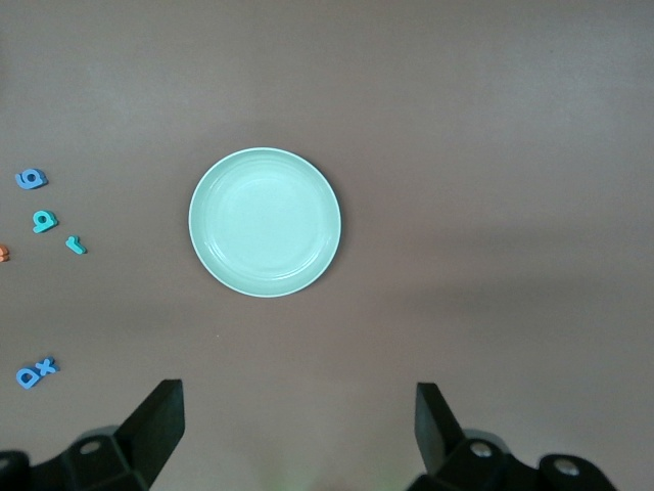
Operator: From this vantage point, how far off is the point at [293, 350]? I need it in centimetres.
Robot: 58.5
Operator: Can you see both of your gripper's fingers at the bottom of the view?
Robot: Yes, both dark gripper fingers are visible at the bottom.
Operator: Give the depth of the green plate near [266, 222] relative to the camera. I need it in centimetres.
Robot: 53.5
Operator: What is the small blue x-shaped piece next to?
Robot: It is next to another small blue piece with a hole in it.
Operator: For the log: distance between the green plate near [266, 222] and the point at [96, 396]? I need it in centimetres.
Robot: 38.9
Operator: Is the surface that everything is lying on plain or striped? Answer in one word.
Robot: Plain
